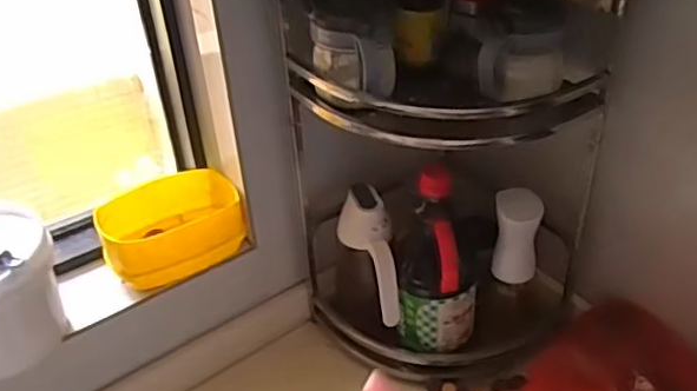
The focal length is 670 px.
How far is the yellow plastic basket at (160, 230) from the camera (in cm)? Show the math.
Opposite edges: (102, 253), (243, 205)
Real span ≈ 16.9 cm
Apparent span = sqrt((243 - 102)^2 + (253 - 205)^2) = 149 px
Depth = focal length * real span / apparent span = 670 * 16.9 / 149 = 76.0 cm
